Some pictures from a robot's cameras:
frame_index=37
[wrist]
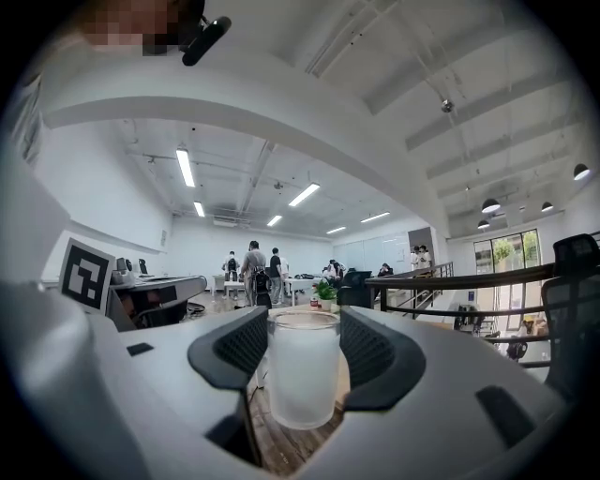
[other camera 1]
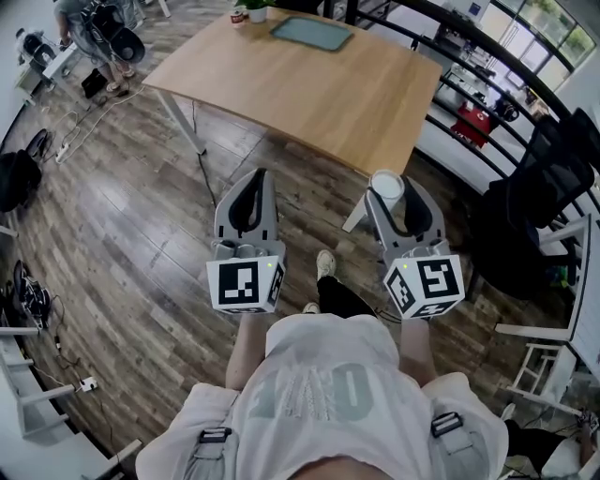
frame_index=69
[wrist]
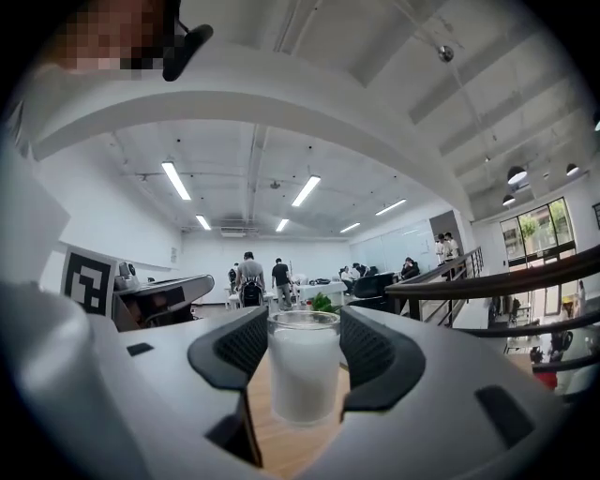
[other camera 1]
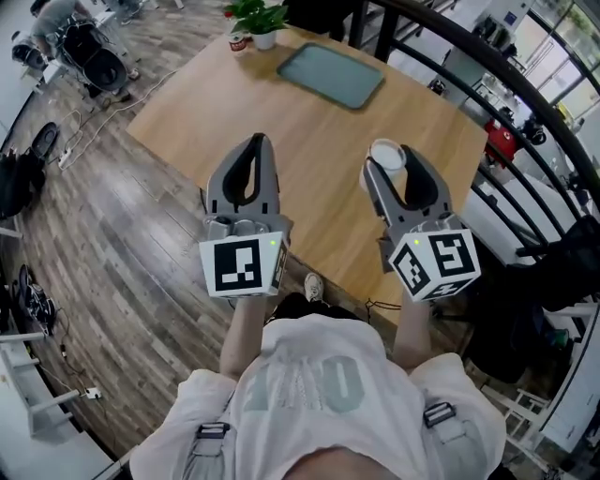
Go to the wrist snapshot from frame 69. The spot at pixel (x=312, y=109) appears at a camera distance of seventy-five centimetres.
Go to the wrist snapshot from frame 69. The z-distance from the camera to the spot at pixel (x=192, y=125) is one hundred sixty-six centimetres.
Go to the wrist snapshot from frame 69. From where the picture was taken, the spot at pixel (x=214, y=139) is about two hundred six centimetres away.
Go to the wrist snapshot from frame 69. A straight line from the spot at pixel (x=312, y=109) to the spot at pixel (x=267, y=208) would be four hundred eighty-six centimetres long.
